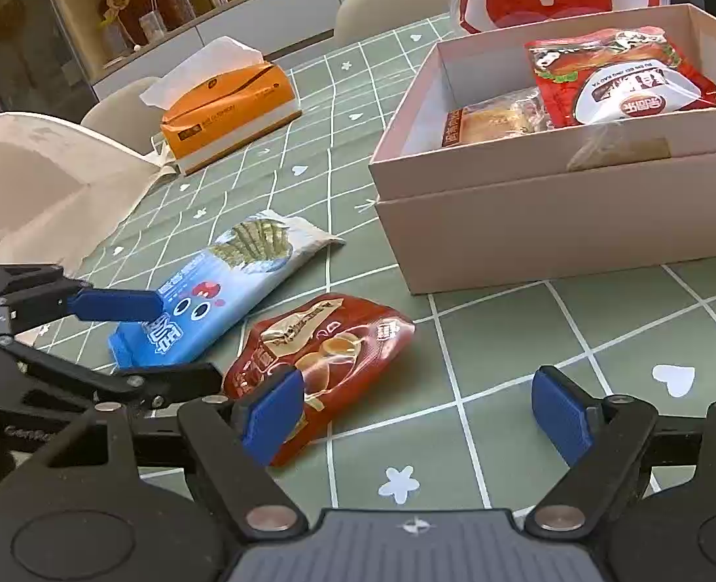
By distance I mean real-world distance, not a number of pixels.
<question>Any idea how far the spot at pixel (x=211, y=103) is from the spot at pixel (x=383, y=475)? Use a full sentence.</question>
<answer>The estimated distance from the spot at pixel (x=383, y=475) to the spot at pixel (x=211, y=103) is 47.2 cm.</answer>
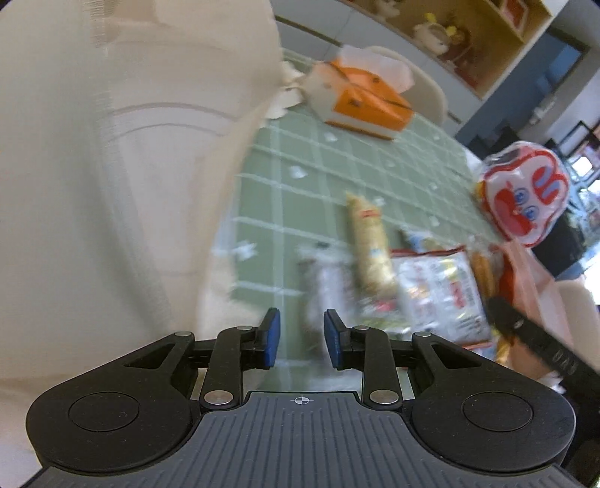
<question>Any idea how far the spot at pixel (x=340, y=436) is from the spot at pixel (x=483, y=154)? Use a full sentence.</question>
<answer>The estimated distance from the spot at pixel (x=483, y=154) to the spot at pixel (x=340, y=436) is 256.7 cm.</answer>
